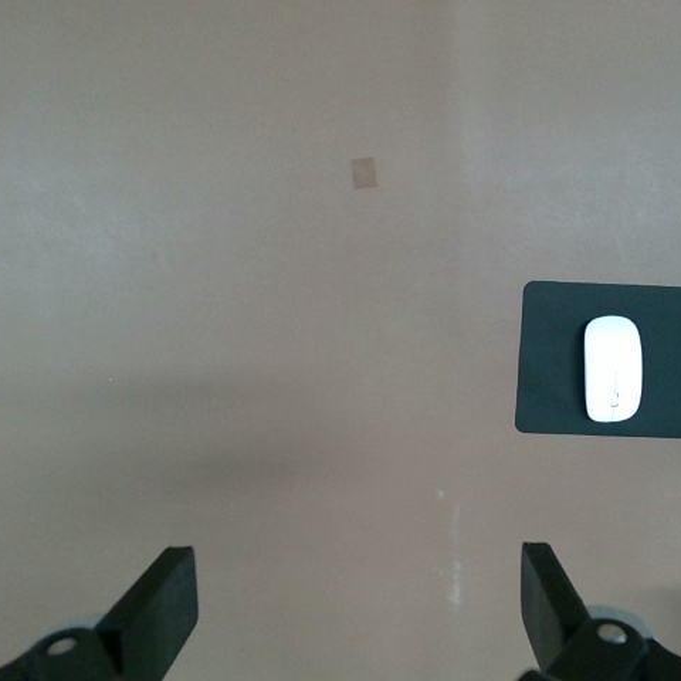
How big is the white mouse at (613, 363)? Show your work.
Actual size ≈ 11.0 cm
Endpoints: (613, 315), (613, 422)
Size in the image = 422 − 315 = 107 px
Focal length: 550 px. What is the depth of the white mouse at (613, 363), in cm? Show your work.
Depth = focal length × actual size ÷ size in the image = 550 × 11.0 ÷ 107 = 56.5 cm
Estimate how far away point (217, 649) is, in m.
0.626
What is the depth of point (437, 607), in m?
0.618
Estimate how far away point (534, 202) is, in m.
0.560
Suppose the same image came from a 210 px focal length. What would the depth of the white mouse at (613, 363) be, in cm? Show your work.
Depth = focal length × actual size ÷ size in the image = 210 × 11.0 ÷ 107 = 21.6 cm
